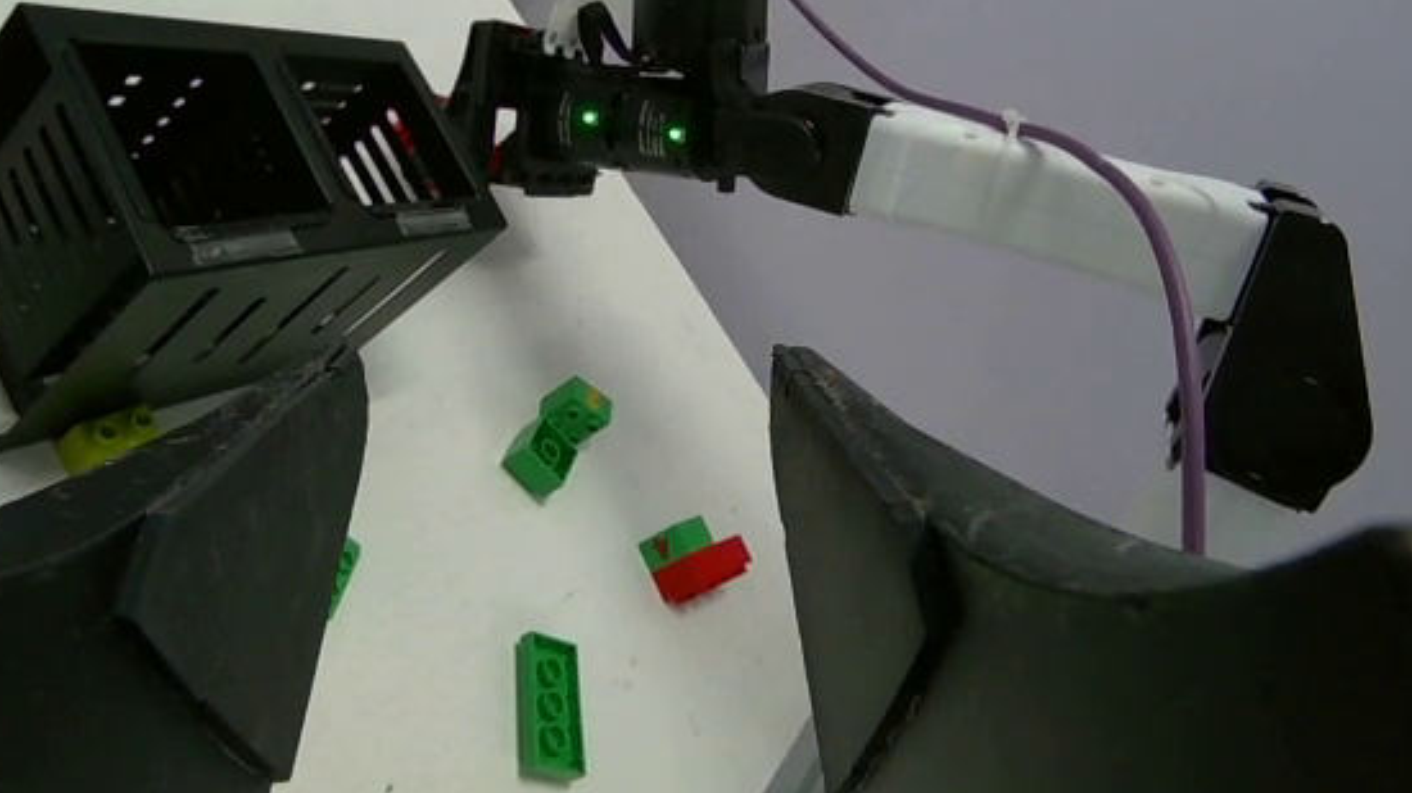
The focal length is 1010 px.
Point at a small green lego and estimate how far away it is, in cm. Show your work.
Position in the image: (548, 660)
Endpoints: (547, 637), (553, 778)
Apparent size = √((553 − 547)² + (778 − 637)²) = 141 px
Physical size ≈ 6.7 cm
Distance = focal length × physical size ÷ apparent size = 1010 × 6.7 ÷ 141 = 48.0 cm
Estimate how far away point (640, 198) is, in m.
0.955
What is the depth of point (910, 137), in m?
0.487
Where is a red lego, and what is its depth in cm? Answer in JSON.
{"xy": [712, 565], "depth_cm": 60.9}
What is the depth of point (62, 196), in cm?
33.4
